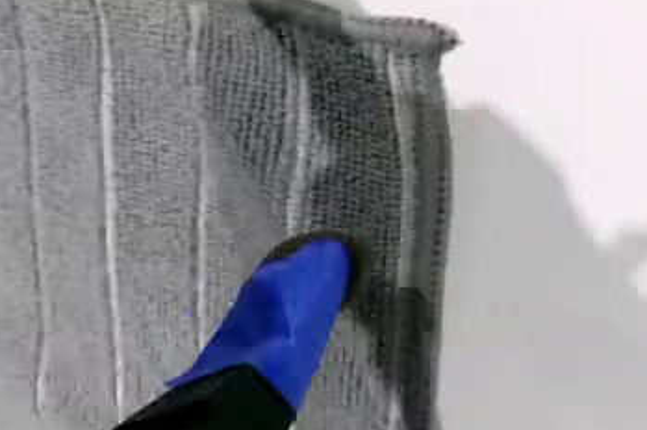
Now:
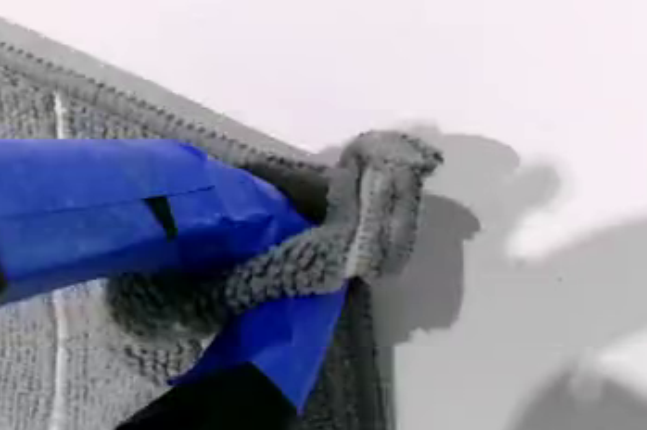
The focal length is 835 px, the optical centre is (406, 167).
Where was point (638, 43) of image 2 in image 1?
out of view
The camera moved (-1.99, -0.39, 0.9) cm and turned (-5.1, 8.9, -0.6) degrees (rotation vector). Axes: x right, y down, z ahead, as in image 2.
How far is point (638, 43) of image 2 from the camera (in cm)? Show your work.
Same point in image 1: out of view, so can't triangulate
Depth by eye: about 15.1 cm
